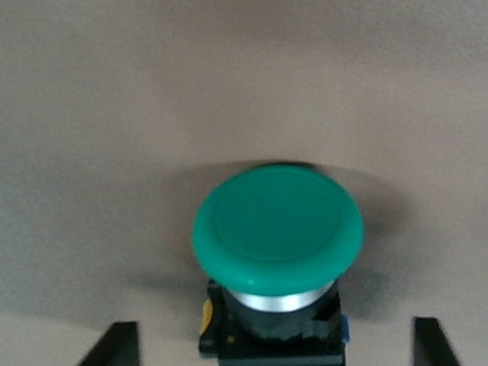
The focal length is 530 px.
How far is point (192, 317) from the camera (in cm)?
16.4
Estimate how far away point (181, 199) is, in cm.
13.9
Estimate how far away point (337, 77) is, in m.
0.12
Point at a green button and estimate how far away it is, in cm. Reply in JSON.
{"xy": [277, 229], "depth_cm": 12.0}
